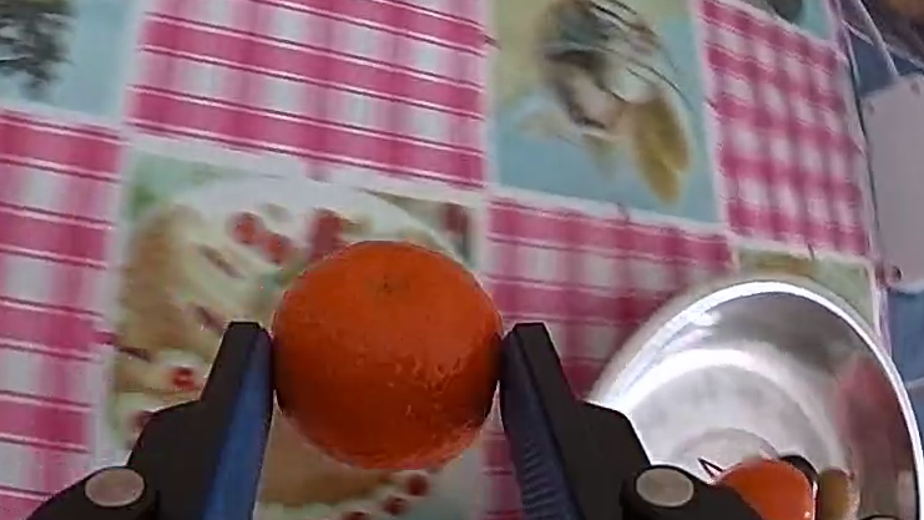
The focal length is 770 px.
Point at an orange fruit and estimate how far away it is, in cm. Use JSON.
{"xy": [385, 337], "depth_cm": 11.1}
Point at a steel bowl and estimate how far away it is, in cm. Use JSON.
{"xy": [740, 370], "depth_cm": 28.3}
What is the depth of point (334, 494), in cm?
21.1
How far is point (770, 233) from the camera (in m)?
0.320
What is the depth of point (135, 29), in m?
0.236
